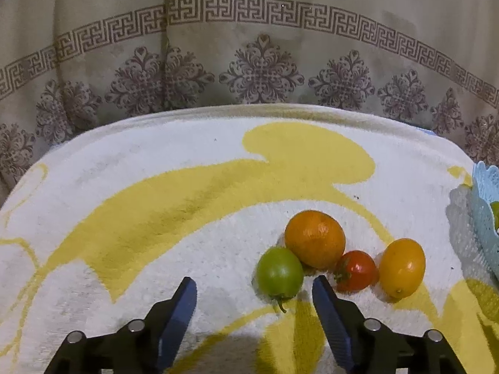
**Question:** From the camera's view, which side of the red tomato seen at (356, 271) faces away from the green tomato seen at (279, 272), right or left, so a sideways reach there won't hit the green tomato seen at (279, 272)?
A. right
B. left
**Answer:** A. right

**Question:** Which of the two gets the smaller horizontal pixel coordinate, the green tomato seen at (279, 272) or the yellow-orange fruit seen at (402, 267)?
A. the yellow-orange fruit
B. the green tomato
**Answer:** B. the green tomato

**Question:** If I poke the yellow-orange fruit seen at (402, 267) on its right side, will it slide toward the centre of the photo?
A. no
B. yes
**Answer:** B. yes

